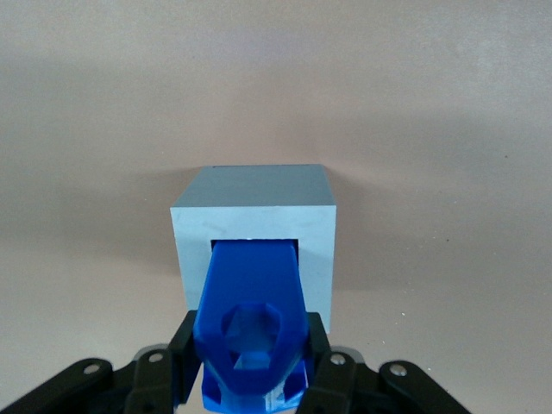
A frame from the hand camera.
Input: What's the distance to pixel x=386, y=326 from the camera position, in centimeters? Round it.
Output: 31 cm
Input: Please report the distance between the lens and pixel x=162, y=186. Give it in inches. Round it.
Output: 10 in
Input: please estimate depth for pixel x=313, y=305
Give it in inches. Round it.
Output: 8 in
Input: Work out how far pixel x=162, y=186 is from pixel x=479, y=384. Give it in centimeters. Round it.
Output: 37 cm
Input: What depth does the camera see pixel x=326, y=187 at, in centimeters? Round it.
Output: 20 cm
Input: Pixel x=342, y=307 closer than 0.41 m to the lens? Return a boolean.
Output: True
